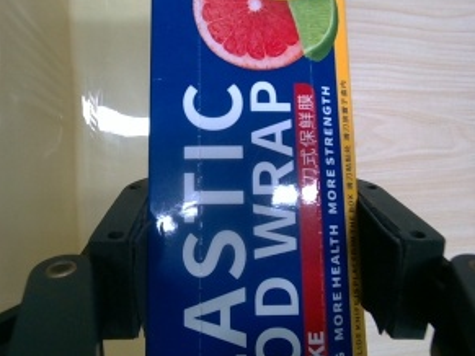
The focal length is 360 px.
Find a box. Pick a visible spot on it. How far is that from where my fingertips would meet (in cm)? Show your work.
Where the fingertips would meet: at (244, 205), depth: about 11.4 cm
Box: at (255, 311), depth: about 8.1 cm
Forward = object depth - fingertip depth = 8.1 - 11.4 = -3.3 cm
Right of the fingertips: about 0.0 cm
Down from the fingertips: about 2.2 cm
Total distance = sqrt(forward^2 + right^2 + down^2) = sqrt((-3.3)^2 + 0.0^2 + 2.2^2) = 4.0 cm
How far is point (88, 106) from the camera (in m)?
0.29
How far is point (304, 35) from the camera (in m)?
0.09
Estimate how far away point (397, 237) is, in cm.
7.1
